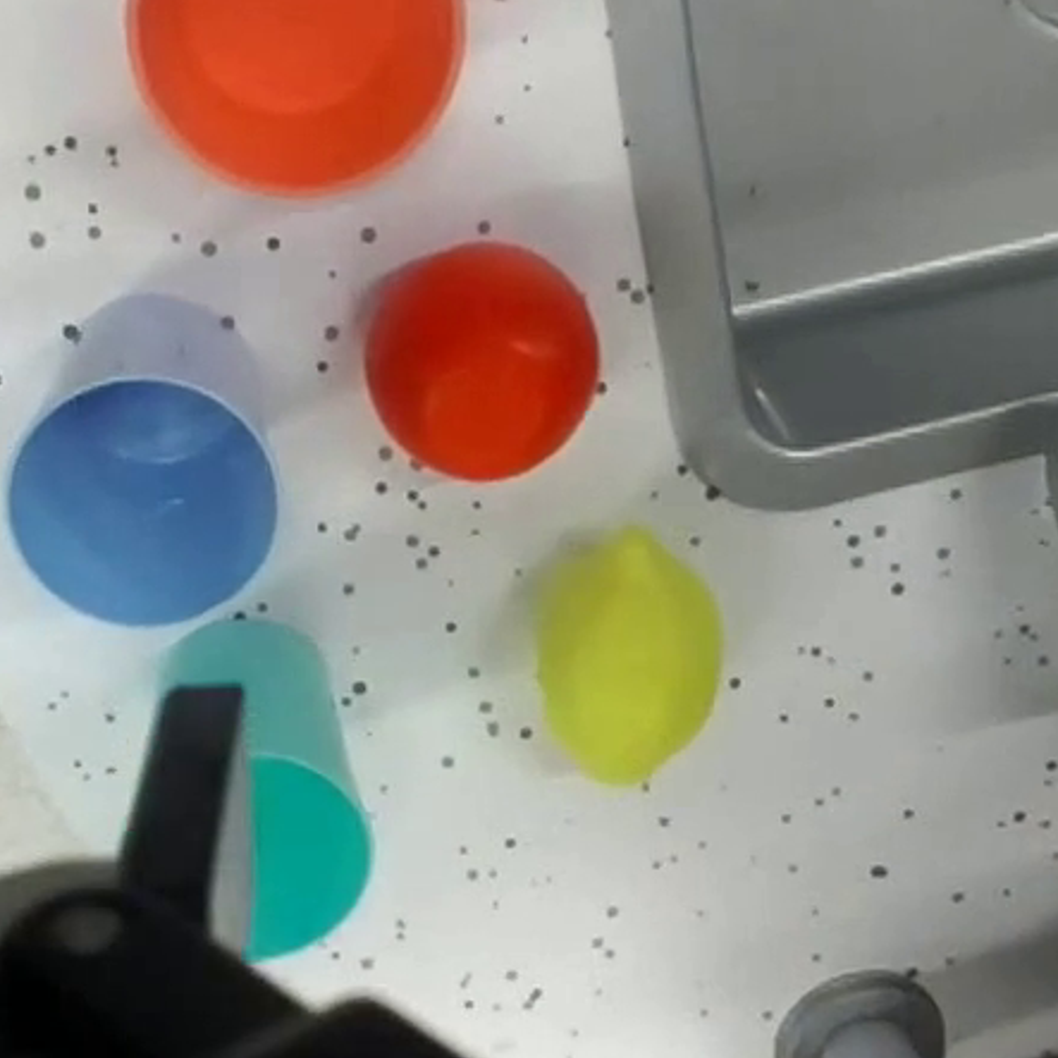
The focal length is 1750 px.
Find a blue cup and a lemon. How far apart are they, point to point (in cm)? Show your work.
Blue cup: pixel (139, 476), depth ≈ 30.0 cm
Lemon: pixel (629, 612), depth ≈ 35.6 cm
Gap across the image ≈ 9.4 cm
Depth gap = 35.6 − 30.0 = 5.6 cm
Total distance = √(gap across the image² + depth gap²) = √(9.4² + 5.6²) = 10.9 cm
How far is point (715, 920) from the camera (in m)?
0.42
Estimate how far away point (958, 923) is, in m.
0.43
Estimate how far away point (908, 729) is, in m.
0.41
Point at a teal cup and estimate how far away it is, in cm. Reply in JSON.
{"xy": [290, 667], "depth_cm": 36.6}
